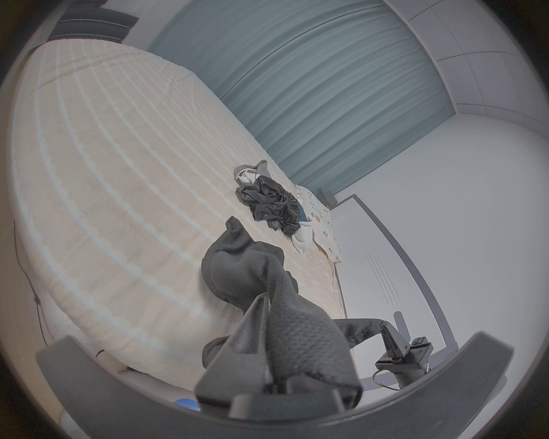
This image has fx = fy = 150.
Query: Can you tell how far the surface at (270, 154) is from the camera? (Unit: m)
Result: 1.603 meters.
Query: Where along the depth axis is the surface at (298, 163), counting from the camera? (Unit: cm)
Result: 163.0 centimeters.
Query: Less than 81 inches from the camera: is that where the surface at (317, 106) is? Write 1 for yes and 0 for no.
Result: 1
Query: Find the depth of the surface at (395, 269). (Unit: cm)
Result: 62.7 centimeters.
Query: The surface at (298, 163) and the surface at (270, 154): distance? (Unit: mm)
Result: 343 millimeters.
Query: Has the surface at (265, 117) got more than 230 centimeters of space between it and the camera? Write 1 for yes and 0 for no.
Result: 0
